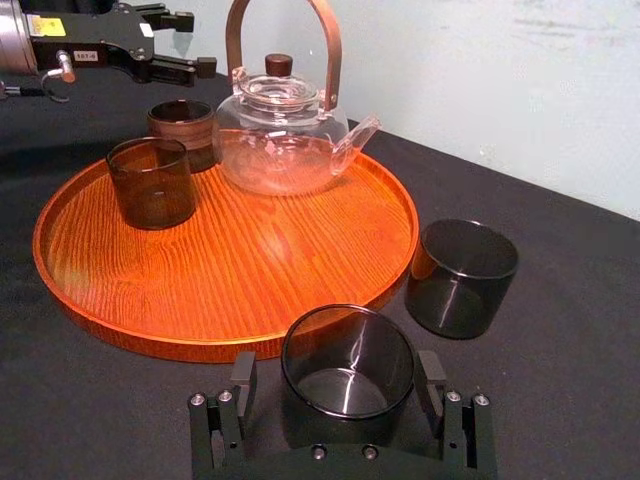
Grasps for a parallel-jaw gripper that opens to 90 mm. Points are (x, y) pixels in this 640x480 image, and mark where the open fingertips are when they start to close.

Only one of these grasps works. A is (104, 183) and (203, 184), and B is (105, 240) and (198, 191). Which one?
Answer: A

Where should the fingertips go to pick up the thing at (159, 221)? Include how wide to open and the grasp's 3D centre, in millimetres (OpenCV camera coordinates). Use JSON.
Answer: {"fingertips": [[100, 191], [203, 175]], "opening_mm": 87, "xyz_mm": [-151, -57, 351]}

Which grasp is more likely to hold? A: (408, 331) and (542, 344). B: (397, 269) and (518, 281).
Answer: B

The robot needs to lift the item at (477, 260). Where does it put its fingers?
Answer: [[399, 255], [519, 300]]

